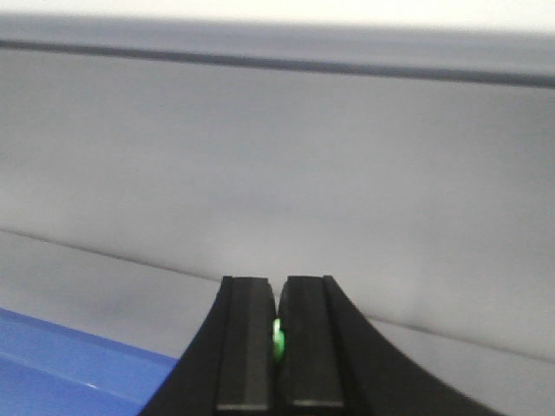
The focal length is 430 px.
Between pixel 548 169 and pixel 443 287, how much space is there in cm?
15.6

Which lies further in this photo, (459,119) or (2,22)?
(459,119)

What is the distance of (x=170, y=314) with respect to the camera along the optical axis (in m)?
0.470

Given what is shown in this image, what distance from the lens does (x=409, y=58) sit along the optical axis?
177mm

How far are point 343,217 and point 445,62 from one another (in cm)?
31.9

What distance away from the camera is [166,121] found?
21.28 inches

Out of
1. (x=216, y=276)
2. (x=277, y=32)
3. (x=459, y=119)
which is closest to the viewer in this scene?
(x=277, y=32)

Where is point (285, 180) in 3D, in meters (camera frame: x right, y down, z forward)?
(0.010, -0.016, 0.503)

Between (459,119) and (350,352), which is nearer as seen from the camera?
(350,352)

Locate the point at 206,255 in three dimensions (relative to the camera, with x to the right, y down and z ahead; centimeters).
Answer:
(-9.2, 8.0, 55.9)

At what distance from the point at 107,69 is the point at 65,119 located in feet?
0.324

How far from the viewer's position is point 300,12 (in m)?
0.166

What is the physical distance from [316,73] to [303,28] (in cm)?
30.6

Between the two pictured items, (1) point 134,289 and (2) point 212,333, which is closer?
(2) point 212,333

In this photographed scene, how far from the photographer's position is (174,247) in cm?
57.4

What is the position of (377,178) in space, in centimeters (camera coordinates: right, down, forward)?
(10.9, -1.7, 46.6)

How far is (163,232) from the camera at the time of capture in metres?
0.575

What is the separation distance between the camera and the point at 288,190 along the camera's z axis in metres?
0.504

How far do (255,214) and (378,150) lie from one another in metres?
0.167

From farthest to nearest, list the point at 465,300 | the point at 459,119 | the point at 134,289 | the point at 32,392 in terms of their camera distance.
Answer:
the point at 134,289 → the point at 465,300 → the point at 459,119 → the point at 32,392

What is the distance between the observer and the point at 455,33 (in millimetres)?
154

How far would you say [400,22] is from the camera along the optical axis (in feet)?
0.517

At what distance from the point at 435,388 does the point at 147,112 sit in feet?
1.745
